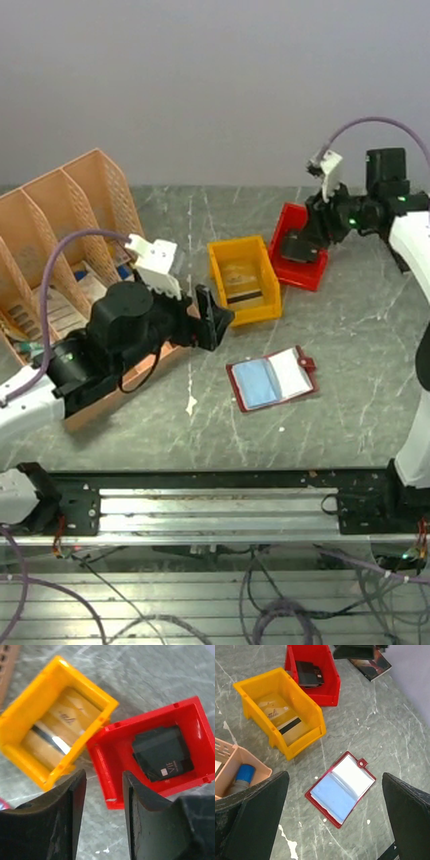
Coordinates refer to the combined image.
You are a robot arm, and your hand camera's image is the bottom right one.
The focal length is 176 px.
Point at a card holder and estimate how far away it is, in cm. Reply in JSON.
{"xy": [348, 779], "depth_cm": 41.7}
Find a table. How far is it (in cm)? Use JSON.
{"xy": [395, 734], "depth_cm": 56.1}
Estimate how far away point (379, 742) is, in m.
0.522
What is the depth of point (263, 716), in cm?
33.5
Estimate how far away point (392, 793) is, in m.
0.129
